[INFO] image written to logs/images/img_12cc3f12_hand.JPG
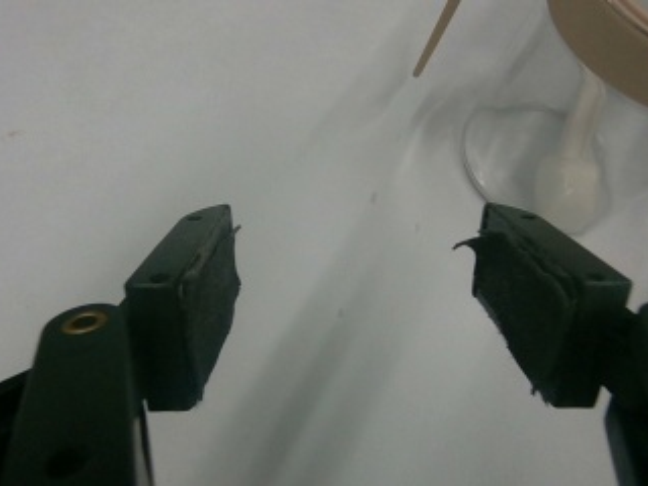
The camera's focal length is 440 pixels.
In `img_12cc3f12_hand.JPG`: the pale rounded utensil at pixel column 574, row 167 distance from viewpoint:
191 mm
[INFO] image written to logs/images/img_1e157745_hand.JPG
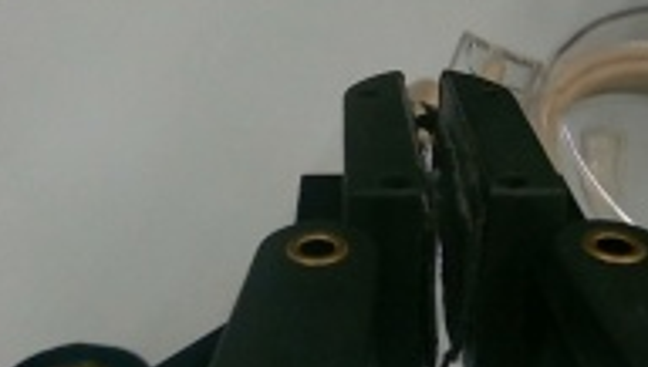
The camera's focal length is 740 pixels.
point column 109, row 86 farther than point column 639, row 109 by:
104 mm
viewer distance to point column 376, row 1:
314 mm
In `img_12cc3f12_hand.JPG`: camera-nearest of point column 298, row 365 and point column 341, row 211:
point column 298, row 365
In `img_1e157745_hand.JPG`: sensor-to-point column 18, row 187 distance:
246 mm
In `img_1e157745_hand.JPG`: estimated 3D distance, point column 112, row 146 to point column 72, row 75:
38 mm
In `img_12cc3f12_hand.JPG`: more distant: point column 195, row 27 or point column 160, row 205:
point column 195, row 27
